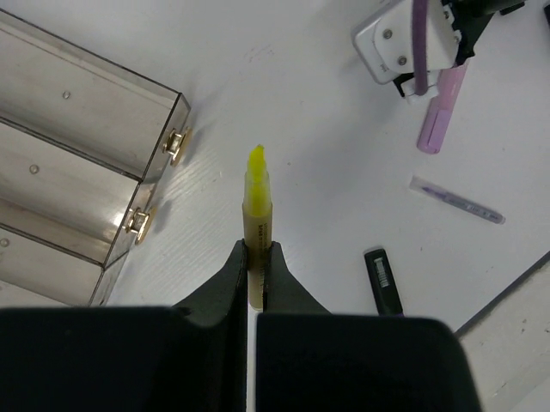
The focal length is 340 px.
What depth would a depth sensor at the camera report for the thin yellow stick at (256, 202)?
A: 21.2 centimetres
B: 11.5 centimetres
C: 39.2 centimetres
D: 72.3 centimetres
B: 11.5 centimetres

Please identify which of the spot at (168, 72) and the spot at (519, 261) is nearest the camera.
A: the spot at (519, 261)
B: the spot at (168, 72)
B: the spot at (168, 72)

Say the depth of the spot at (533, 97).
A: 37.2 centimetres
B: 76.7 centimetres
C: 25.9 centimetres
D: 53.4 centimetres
A: 37.2 centimetres

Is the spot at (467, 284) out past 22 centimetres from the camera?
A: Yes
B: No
A: Yes

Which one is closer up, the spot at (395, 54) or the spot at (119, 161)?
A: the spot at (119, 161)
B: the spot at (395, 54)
B: the spot at (395, 54)

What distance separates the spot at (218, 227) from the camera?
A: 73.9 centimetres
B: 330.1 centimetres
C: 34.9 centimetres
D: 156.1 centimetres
C: 34.9 centimetres

